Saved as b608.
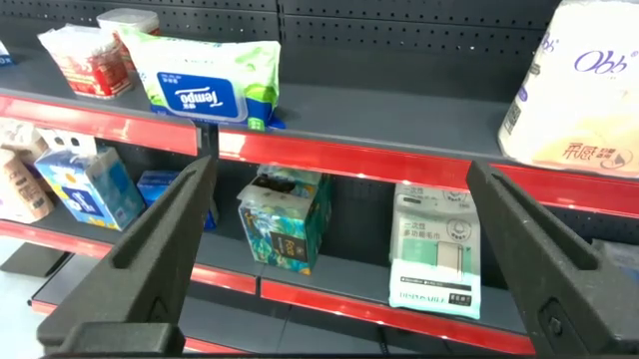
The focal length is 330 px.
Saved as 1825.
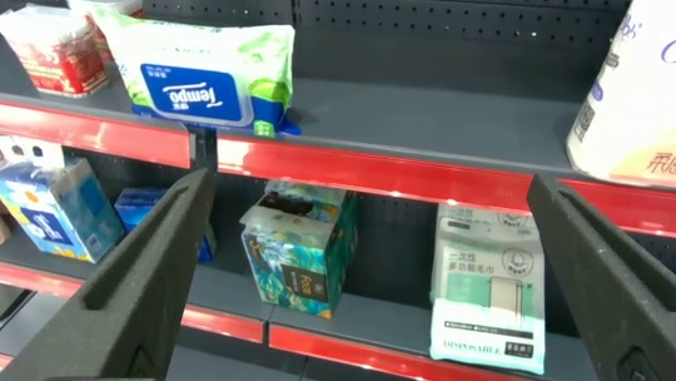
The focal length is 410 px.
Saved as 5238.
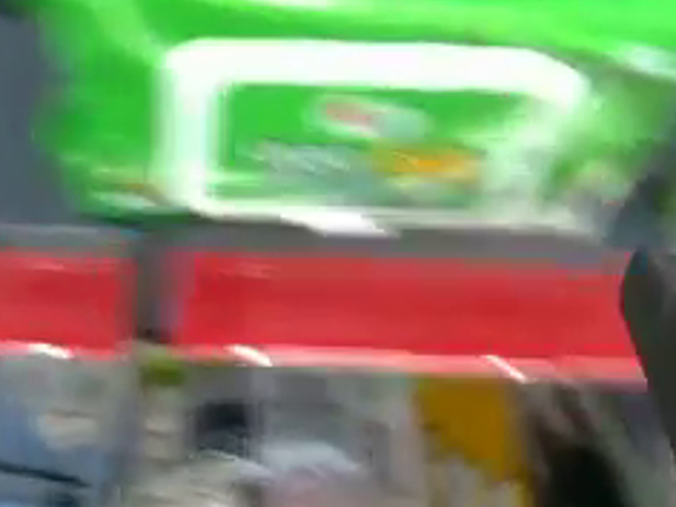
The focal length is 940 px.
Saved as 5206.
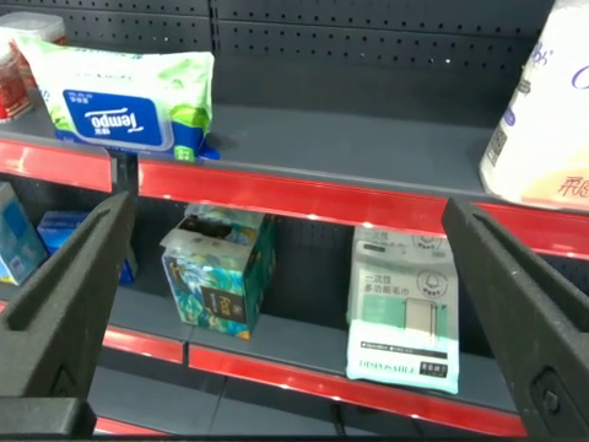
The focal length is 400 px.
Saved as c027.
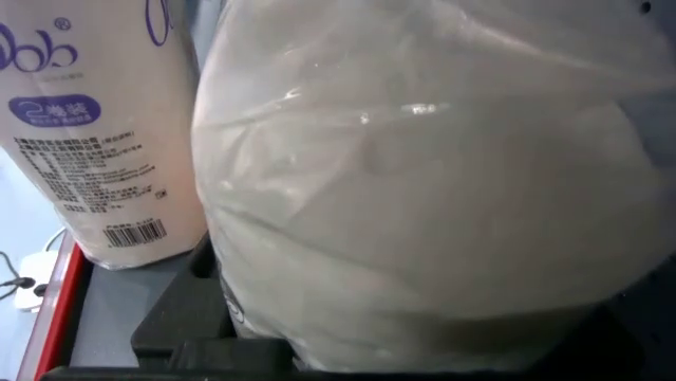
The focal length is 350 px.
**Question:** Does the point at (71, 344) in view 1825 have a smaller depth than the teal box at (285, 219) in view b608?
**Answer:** Yes

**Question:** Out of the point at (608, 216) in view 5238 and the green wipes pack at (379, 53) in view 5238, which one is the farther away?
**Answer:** The point at (608, 216) in view 5238

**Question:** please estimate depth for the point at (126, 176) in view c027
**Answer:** ~14.7 cm

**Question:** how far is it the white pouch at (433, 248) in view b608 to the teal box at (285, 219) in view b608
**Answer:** ~29.3 cm

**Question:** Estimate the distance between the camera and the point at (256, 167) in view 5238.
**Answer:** ~32.2 cm

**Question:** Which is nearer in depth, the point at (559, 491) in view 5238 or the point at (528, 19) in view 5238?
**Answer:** The point at (528, 19) in view 5238

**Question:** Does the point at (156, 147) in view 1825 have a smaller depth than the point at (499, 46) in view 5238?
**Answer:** No

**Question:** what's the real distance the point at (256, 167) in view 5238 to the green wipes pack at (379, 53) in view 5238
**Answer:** ~5.8 cm

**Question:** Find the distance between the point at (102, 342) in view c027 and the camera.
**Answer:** ~16.0 cm

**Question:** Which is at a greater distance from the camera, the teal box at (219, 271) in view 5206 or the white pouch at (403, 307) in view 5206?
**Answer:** The white pouch

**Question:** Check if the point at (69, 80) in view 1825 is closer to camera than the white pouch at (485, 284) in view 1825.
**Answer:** Yes

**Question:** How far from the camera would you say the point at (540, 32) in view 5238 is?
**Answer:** ~29.5 cm

